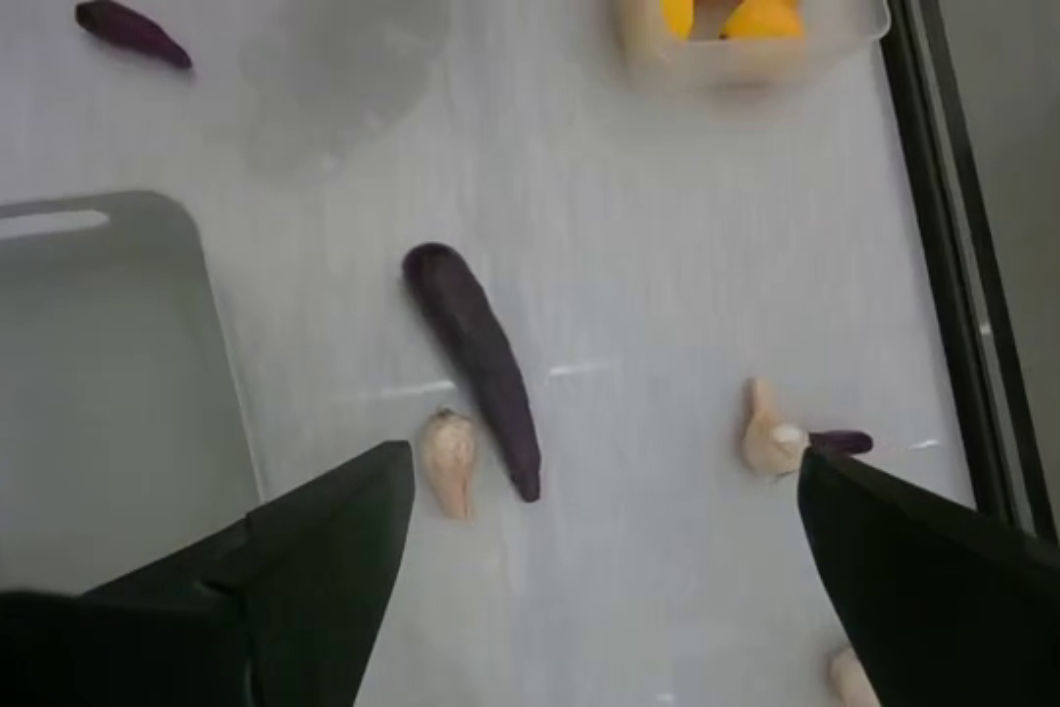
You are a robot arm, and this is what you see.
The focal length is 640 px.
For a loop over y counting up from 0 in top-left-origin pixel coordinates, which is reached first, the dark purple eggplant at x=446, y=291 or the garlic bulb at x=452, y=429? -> the dark purple eggplant
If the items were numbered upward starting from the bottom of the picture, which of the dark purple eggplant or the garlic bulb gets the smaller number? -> the garlic bulb
